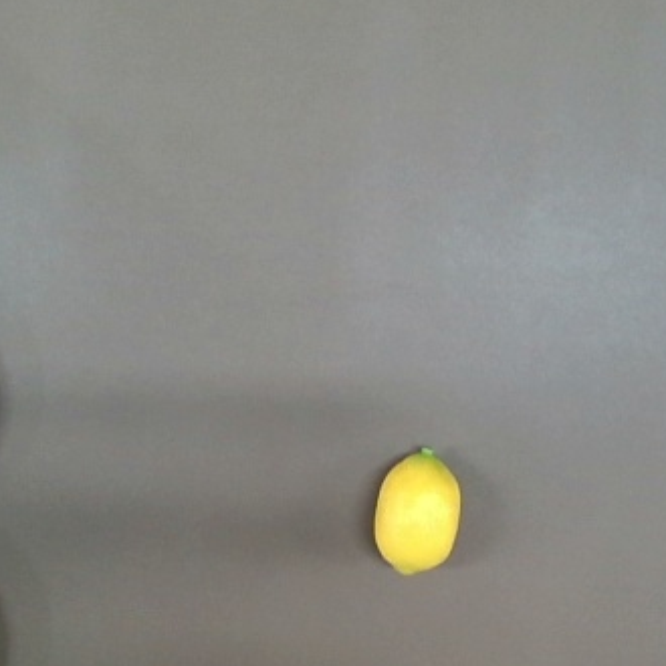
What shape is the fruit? It is an oval with slightly pointed ends.
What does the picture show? A yellow lemon, possibly artificial, with a green stem tip lies on a plain grey surface.
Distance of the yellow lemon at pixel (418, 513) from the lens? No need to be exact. around 21 in
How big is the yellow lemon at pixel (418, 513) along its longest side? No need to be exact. around 4 in
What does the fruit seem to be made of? Possibly plastic or foam
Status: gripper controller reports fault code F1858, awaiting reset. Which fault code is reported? F1858
